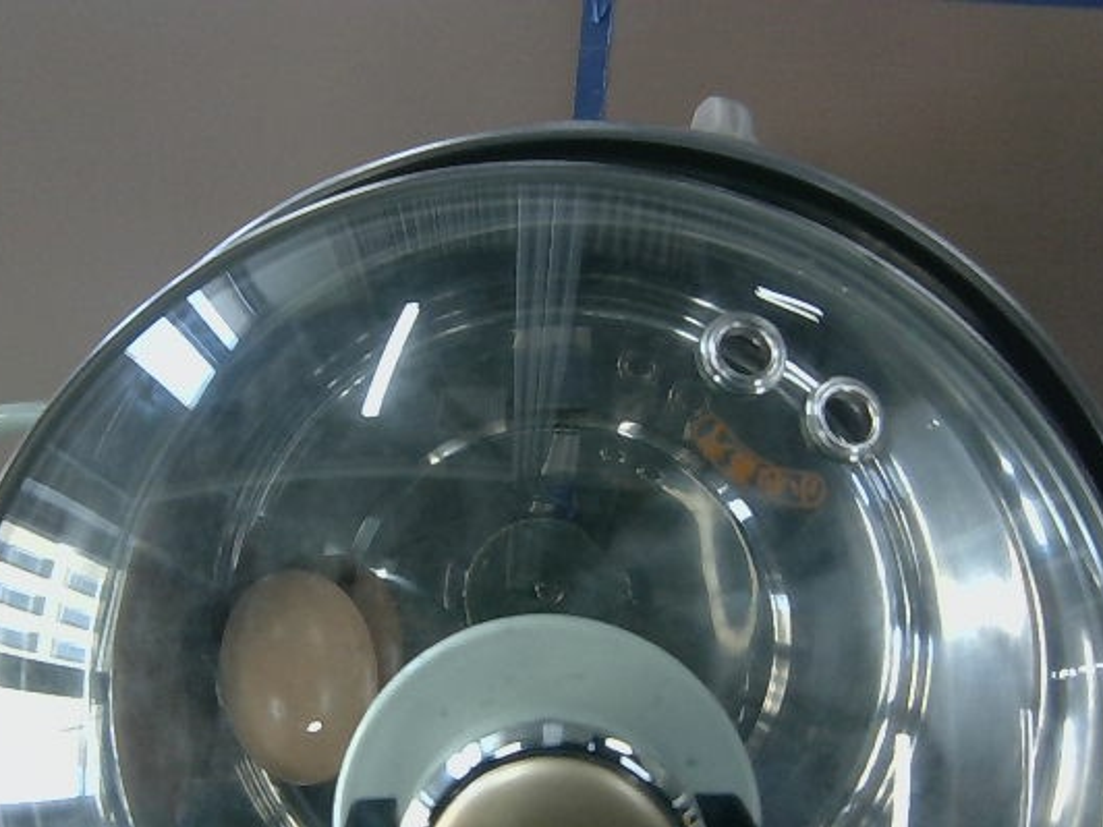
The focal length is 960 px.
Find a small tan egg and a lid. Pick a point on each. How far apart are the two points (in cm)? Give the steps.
Small tan egg: at (297, 668), depth ≈ 25.4 cm
Lid: at (662, 461), depth ≈ 27.1 cm
Offset in the image plane ≈ 11.4 cm
Depth offset = 27.1 - 25.4 = 1.7 cm
Total distance = √(offset in the image plane² + depth offset²) = √(11.4² + 1.7²) = 11.5 cm
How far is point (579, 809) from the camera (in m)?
0.139
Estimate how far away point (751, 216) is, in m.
0.190
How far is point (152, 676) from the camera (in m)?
0.234
